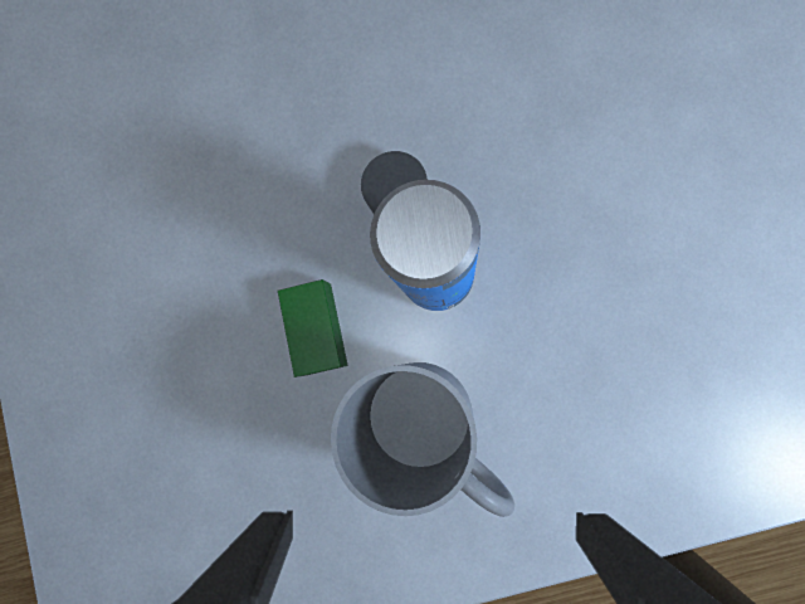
With respect to the gripper, is the block located on the left or on the right?
Answer: left
Distance between end-effector fingertips and the cylinder seen at (389, 175)? In centimetres, please.
Answer: 27.9cm
With depth held fixed, what translation aligns the gripper with the point at (756, 330)? In centimetres, please.
Answer: right 23.5cm, up 1.2cm
The block: how far in front of the fingers, along the direction the hand points? In centimetres, please.
Answer: 23.9cm
